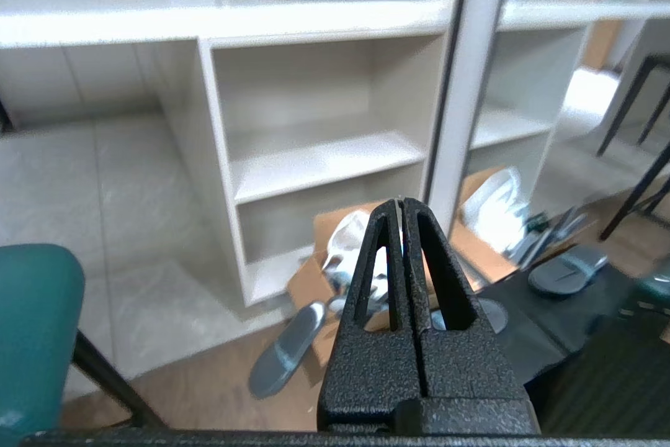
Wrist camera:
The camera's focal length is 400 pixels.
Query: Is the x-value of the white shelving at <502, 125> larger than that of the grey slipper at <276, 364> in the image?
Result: yes
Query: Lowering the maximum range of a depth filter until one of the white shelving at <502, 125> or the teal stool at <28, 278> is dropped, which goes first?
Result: the white shelving
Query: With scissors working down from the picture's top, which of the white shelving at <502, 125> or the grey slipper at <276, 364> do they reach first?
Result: the white shelving
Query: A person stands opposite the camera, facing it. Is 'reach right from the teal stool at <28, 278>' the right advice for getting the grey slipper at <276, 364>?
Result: no
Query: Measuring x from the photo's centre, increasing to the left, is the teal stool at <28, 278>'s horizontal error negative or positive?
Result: positive
